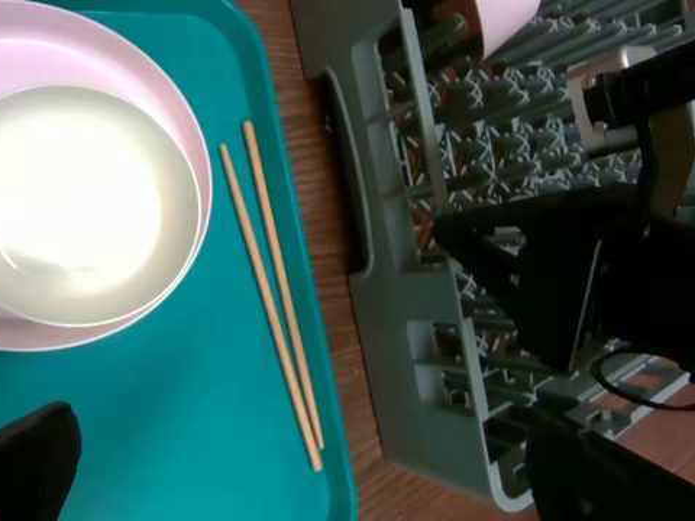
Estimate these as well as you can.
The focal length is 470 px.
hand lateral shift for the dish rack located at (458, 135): Right by 0.14 m
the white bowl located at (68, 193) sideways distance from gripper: Left by 0.13 m
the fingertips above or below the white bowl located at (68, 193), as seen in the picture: Below
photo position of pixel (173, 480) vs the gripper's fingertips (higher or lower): Lower
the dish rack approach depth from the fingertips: 0.35 m
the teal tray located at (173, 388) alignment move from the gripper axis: Left by 0.08 m; down by 0.13 m
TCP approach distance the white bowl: 0.18 m
